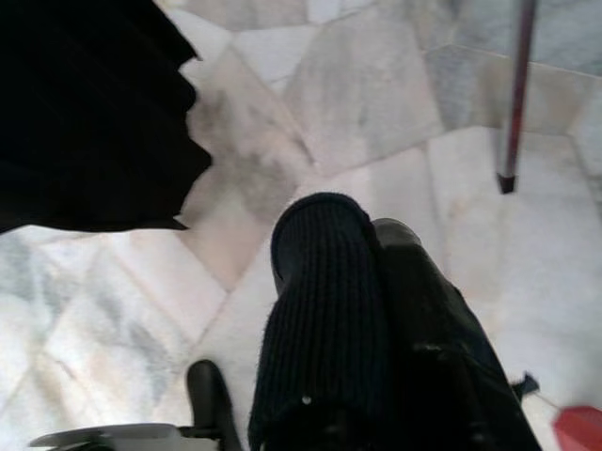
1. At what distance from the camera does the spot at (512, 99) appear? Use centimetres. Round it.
52 centimetres
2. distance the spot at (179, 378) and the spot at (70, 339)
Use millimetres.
242 millimetres
